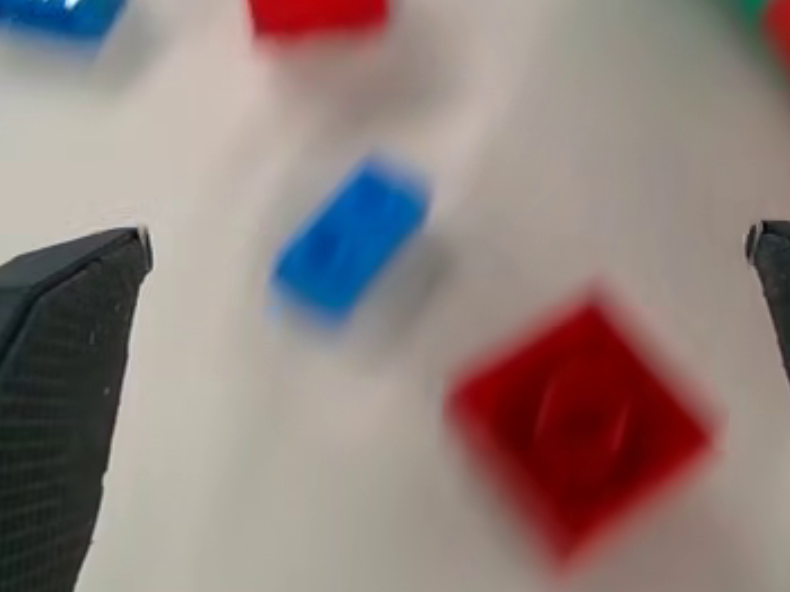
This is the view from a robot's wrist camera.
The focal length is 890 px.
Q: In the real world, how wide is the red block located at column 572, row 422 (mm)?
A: Somewhere near 31 millimeters.
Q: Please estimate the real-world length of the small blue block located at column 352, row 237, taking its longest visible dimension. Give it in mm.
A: It's about 34 millimeters long.
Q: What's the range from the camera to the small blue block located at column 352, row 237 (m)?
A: Looks like 0.170 meters.
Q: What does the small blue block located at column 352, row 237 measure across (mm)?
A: My estimate is 17 millimeters.
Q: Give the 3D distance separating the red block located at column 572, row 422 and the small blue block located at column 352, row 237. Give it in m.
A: Estimated: 0.055 meters.
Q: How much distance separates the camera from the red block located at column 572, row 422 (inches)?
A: That's 5.5 inches.
